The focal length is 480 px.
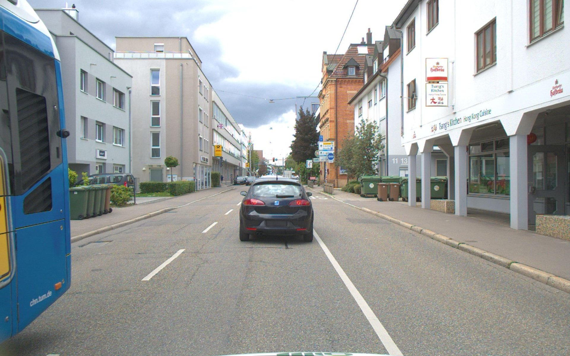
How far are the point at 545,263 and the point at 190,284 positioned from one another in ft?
19.0

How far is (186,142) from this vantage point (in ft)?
146

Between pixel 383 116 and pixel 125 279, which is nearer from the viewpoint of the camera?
pixel 125 279

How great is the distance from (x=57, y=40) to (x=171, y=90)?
41086 millimetres

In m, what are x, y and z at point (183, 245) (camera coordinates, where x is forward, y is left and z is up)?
(10.89, 2.42, -1.52)

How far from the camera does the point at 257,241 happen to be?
431 inches

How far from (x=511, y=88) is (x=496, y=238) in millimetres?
4296

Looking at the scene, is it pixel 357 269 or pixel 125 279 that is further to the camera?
pixel 357 269

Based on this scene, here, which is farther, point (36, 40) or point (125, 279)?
point (125, 279)

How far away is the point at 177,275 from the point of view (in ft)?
24.1

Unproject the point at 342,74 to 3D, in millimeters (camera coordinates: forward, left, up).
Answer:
(53484, -5922, 10677)

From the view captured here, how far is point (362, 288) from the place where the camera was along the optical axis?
263 inches

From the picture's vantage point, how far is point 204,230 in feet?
44.6

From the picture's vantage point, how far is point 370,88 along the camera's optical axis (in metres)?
39.6

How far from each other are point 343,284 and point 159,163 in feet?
130

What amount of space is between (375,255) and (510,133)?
6516 mm

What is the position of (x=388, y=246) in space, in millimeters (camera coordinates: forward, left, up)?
(10646, -2200, -1506)

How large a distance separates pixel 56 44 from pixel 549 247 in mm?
9338

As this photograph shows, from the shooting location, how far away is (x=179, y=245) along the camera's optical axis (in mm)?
10868

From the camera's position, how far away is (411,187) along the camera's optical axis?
23.9 metres

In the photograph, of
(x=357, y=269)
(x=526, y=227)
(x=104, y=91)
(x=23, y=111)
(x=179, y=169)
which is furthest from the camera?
(x=179, y=169)

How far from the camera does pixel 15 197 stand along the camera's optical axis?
3.80m

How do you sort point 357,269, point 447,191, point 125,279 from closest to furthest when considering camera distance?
point 125,279 → point 357,269 → point 447,191
